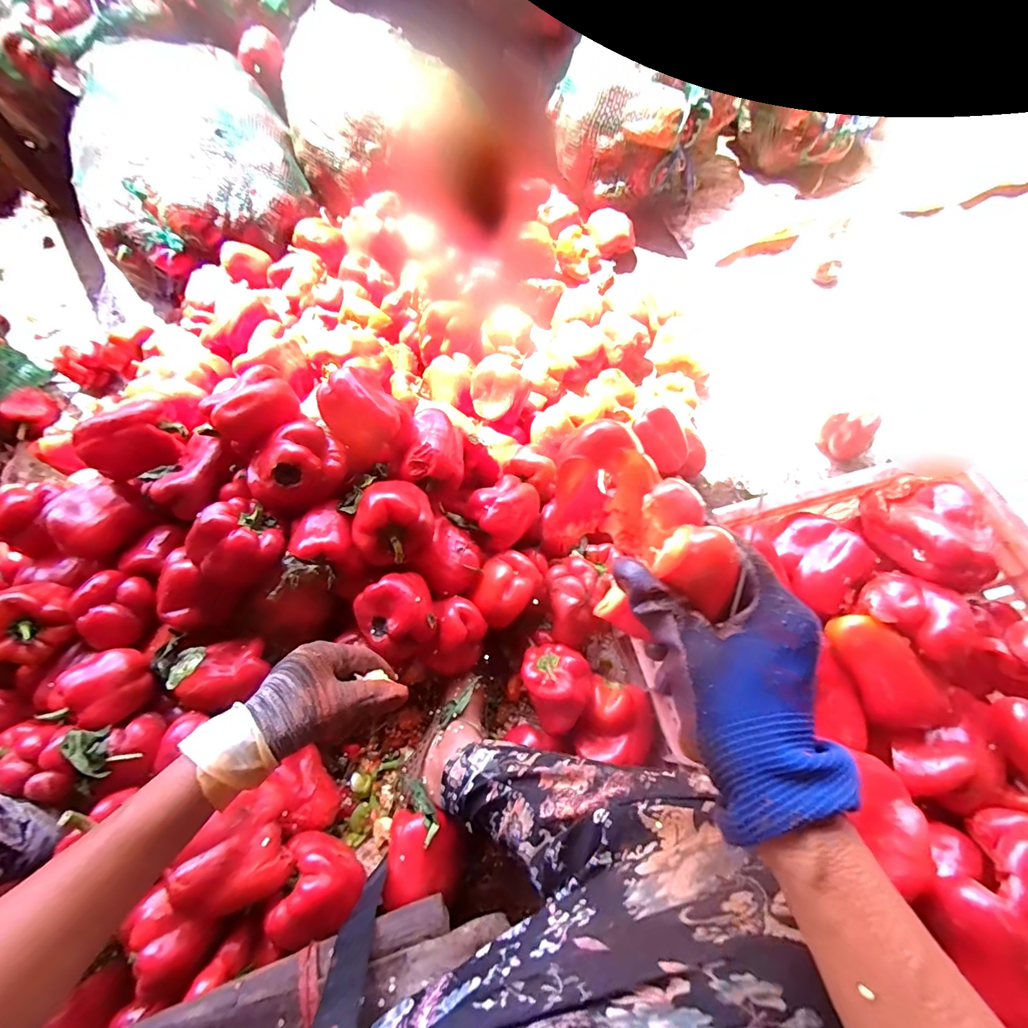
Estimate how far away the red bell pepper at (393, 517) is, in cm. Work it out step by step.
Endpoints: (393, 480), (393, 566)
Real span ≈ 10.1 cm
Span in the image = 566 - 480 = 86 px
Focal length ≈ 470 px
Distance from the camera = focal length · real span / span in the image = 470 · 10.1 / 86 = 55.2 cm
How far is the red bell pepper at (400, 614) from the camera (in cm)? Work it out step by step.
Endpoints: (379, 578), (417, 655)
Real span ≈ 9.9 cm
Span in the image = √((417 - 379)² + (655 - 578)²) = 86 px
Distance from the camera = focal length · real span / span in the image = 470 · 9.9 / 86 = 54.1 cm
